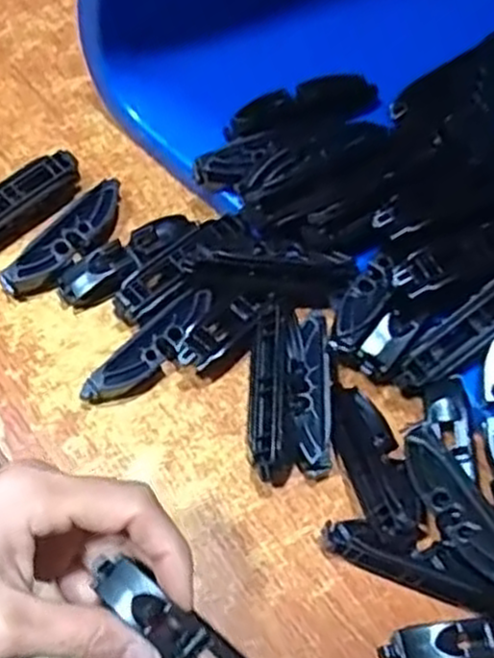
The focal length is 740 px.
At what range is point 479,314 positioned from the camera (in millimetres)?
352

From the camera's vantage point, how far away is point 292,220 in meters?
0.359

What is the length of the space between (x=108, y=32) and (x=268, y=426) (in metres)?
0.216

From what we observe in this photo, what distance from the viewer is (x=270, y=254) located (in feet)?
1.181

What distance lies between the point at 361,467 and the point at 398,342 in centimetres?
5.9

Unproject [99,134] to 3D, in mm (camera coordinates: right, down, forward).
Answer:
(-83, -104, 417)

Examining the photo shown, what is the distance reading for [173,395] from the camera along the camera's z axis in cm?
35.0

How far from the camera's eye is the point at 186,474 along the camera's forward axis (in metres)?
0.332

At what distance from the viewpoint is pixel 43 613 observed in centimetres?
21.8

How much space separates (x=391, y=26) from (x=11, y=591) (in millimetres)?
381

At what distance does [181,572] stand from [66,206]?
0.691ft

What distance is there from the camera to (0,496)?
8.55 inches

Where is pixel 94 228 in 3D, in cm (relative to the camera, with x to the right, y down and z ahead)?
(-7.6, -4.8, 36.8)

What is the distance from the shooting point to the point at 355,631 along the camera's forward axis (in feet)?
1.026

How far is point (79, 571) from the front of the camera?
25.6cm

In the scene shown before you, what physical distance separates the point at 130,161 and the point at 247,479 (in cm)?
18.7

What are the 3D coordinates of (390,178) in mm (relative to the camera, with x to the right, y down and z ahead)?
(63, -66, 371)

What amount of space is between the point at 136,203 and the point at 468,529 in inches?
8.94
